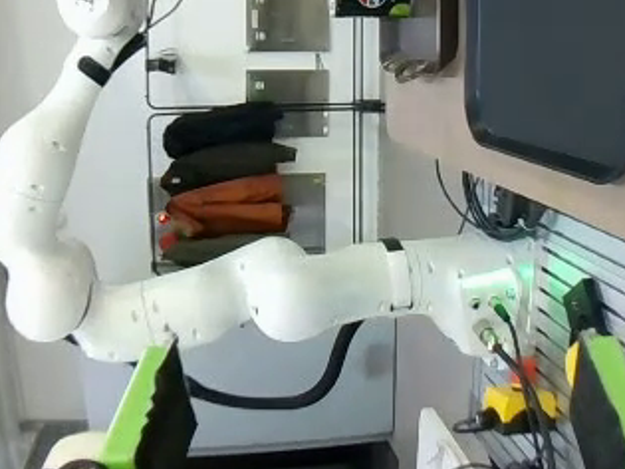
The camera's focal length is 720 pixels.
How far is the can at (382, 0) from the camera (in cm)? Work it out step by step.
Actual size ≈ 11.0 cm
Opposite edges: (334, 0), (411, 0)
Size in the image = 411 − 334 = 77 px
Depth = focal length × actual size / size in the image = 720 × 11.0 / 77 = 102.9 cm
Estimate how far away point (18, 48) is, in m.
3.76
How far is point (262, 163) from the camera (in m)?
4.16
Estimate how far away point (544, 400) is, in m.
0.92
